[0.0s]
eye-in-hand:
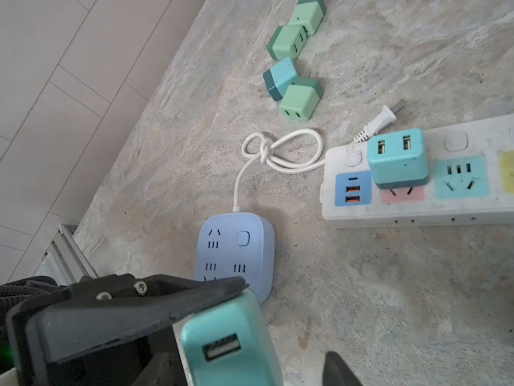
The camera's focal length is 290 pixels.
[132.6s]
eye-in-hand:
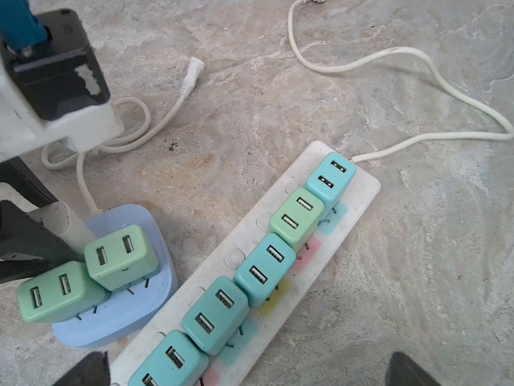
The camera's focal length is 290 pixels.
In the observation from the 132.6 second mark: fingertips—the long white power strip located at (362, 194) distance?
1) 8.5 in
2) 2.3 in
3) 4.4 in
1
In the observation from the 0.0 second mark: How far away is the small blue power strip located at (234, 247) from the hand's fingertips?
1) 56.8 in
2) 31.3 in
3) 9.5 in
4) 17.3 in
3
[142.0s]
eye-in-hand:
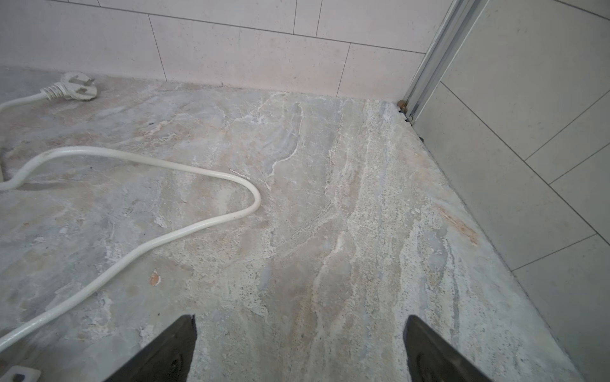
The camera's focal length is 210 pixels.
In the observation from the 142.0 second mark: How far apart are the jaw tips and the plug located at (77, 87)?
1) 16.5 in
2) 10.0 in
1
